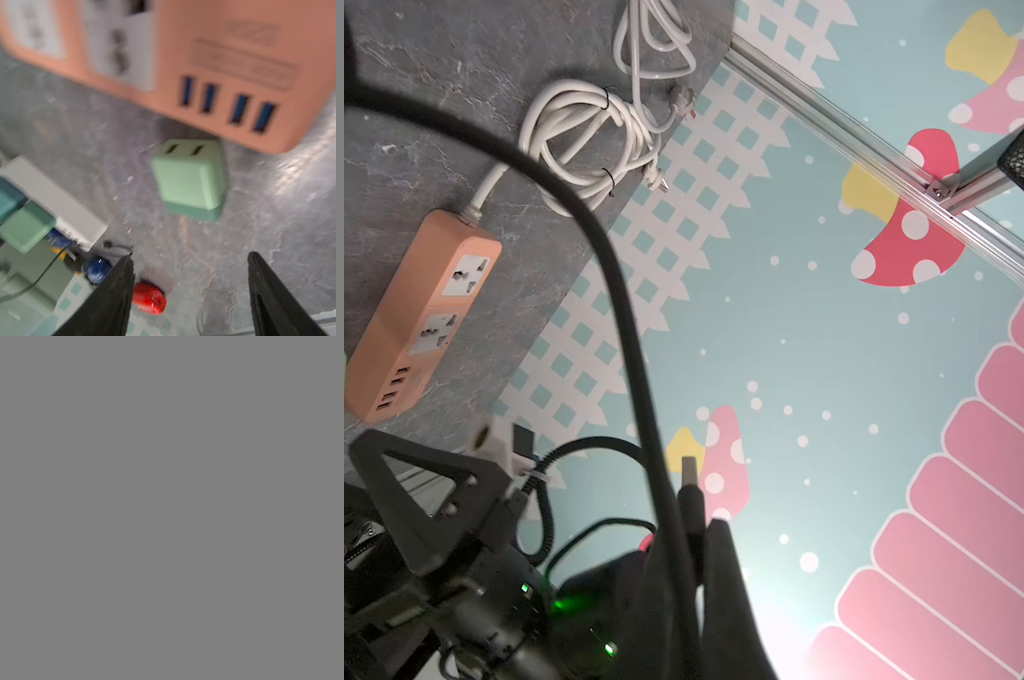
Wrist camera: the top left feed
(1) What's the lateral misalignment of the orange strip at (215, 58) relative to the jaws? In cm, please.
Solution: Maybe 0.9 centimeters to the right.
(2) how far forward along the approach axis is the orange strip at (215, 58) relative to the finger tips
In cm, please.
Solution: 1.2 centimeters along the approach axis.
(3) Are the gripper and the green adapter at (190, 179) aligned to within 5 centimeters?
Solution: Yes.
(4) The green adapter at (190, 179): how far in front of the fingers, along the direction the hand points? In cm, please.
Solution: Looks like 3.6 centimeters.
(5) Say whether I should move up or down, in my camera's view, to point at the orange strip at (215, 58).
Solution: The gripper should go up.
